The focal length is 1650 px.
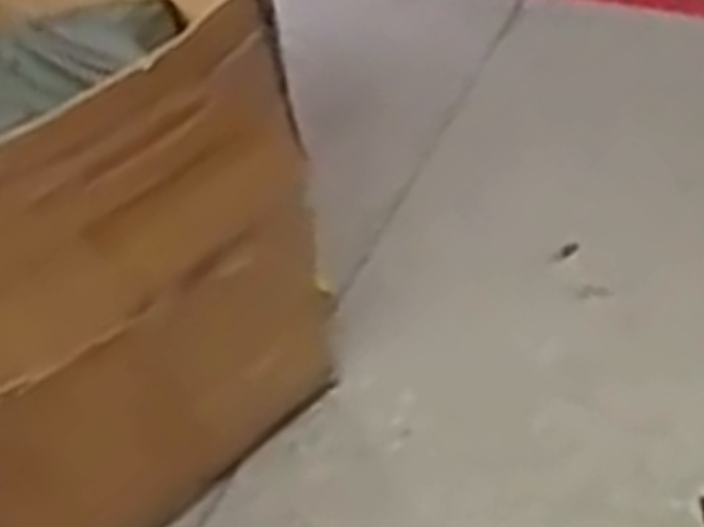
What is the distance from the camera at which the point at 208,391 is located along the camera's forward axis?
1523mm

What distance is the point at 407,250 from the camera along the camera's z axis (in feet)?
6.157

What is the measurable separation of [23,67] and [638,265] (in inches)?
27.44

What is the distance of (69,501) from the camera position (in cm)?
146.5

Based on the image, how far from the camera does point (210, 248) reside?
1.460m

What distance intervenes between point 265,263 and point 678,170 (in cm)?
59.0

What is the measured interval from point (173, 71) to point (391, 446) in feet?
1.705

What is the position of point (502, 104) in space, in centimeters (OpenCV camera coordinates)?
(18.4, -19.5, 201.8)

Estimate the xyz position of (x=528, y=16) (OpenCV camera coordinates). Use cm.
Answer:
(22.7, -31.8, 211.2)

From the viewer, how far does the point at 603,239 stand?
1852 millimetres

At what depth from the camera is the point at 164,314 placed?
143.5 cm

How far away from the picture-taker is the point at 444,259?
1.861 m

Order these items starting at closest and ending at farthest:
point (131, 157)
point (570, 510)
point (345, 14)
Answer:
point (131, 157), point (570, 510), point (345, 14)

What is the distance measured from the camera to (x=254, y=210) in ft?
4.860

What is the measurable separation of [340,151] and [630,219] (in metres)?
0.358

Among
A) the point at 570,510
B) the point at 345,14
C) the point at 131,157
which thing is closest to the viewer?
the point at 131,157

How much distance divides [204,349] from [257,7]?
31.4cm

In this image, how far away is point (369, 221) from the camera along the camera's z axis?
190.6 centimetres

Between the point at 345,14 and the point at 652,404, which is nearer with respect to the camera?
the point at 652,404

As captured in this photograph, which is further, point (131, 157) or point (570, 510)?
point (570, 510)

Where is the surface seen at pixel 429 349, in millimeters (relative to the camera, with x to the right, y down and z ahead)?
(82, 91, 1768)

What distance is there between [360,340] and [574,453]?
0.884ft
